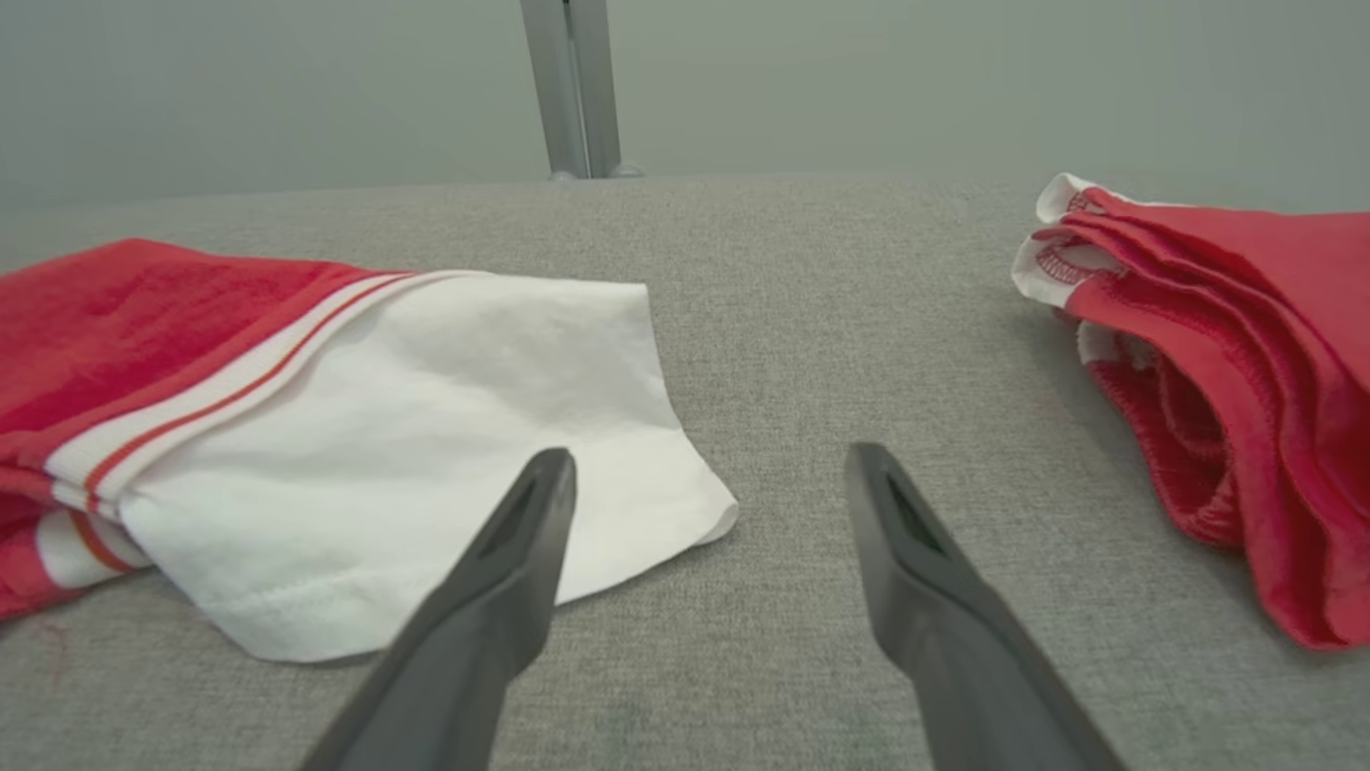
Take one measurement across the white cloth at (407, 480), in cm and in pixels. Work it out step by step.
True size ≈ 12.1 cm
Edges: (173, 579), (660, 374)
Apparent size = sqrt((660 - 173)^2 + (579 - 374)^2) = 528 px
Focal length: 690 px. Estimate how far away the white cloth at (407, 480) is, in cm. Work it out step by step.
Depth = focal length * true size / apparent size = 690 * 12.1 / 528 = 15.8 cm
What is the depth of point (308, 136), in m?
0.55
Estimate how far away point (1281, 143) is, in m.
0.60
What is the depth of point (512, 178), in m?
0.58
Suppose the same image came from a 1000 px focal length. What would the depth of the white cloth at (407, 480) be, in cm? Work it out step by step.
Depth = focal length * true size / apparent size = 1000 * 12.1 / 528 = 22.9 cm
